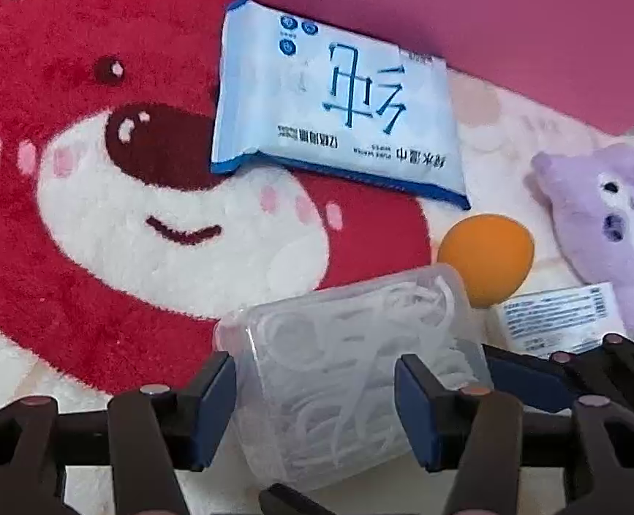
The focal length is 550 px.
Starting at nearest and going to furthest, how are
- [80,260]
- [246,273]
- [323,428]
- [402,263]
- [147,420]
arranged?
[147,420], [323,428], [80,260], [246,273], [402,263]

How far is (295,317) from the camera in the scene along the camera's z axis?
0.160m

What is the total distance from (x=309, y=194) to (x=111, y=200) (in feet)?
0.263

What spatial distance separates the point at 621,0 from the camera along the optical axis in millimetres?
212

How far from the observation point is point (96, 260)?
0.180 m

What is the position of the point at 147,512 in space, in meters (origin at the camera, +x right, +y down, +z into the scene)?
(-0.022, 0.033, 0.064)

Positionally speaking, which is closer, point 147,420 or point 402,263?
point 147,420

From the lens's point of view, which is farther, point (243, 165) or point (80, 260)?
point (243, 165)

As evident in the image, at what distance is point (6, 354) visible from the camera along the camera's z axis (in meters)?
0.152

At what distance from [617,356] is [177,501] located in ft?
0.583

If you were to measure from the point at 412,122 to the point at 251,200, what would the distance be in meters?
0.082

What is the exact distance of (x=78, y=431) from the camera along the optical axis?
3.54 inches

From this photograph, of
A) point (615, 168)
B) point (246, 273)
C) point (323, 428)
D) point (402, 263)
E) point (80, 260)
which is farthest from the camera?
point (615, 168)

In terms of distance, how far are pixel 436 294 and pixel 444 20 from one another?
146mm

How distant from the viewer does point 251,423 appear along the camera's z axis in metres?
0.153

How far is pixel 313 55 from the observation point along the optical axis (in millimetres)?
219

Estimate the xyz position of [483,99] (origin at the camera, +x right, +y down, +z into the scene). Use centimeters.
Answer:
(9.4, -8.8, 28.8)

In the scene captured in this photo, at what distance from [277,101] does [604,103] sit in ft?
0.707

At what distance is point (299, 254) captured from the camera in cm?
21.3

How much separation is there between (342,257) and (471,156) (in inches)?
3.93

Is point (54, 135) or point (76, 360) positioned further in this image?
point (54, 135)

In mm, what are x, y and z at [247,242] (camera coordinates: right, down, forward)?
(-26, -6, 206)

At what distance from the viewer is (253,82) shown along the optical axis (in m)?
0.206
